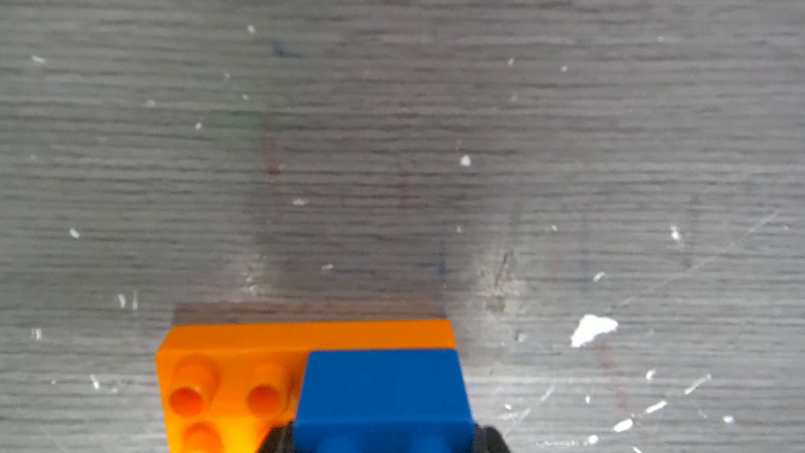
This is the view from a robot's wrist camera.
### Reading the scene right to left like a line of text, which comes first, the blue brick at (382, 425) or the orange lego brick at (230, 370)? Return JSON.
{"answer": "the blue brick"}

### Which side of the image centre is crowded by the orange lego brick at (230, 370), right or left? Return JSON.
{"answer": "left"}

